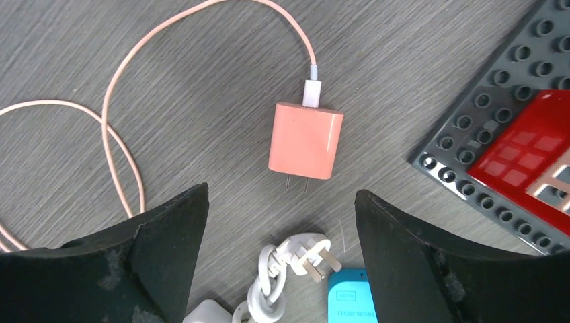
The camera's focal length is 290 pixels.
(1) What's the depth of the spot at pixel (9, 208) in this frame?
a: 10 inches
b: 6 inches
c: 4 inches
d: 15 inches
Solution: a: 10 inches
(2) What's the z-distance of the spot at pixel (230, 159) from the camera?
a: 18 inches
b: 8 inches
c: 37 inches
Solution: b: 8 inches
(3) Depth reading at the spot at pixel (58, 61)?
a: 15 inches
b: 26 inches
c: 8 inches
d: 5 inches
Solution: c: 8 inches
(4) camera to the spot at pixel (20, 69) distance pls
a: 4 inches
b: 2 inches
c: 16 inches
d: 8 inches
Solution: d: 8 inches
(5) Say the depth of the spot at pixel (353, 190).
a: 5 inches
b: 8 inches
Solution: b: 8 inches
(6) If I'm looking through this camera, how far away is the spot at pixel (130, 32)?
a: 16 inches
b: 4 inches
c: 2 inches
d: 8 inches
Solution: d: 8 inches
